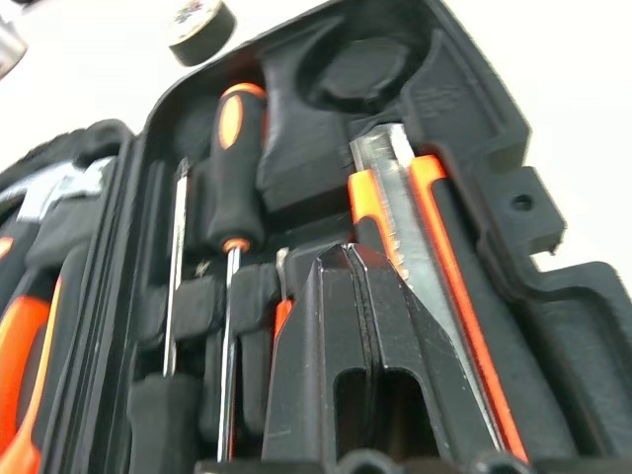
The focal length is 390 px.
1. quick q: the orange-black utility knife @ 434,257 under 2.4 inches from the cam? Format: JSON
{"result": false}
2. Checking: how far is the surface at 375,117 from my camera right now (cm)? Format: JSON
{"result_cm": 13.8}
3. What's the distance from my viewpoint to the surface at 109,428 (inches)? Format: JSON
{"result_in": 4.6}
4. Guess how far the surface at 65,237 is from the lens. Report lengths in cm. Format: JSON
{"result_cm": 17.0}
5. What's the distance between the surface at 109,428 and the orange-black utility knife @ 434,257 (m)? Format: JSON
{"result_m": 0.109}
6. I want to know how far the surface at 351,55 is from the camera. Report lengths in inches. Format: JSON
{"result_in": 6.1}
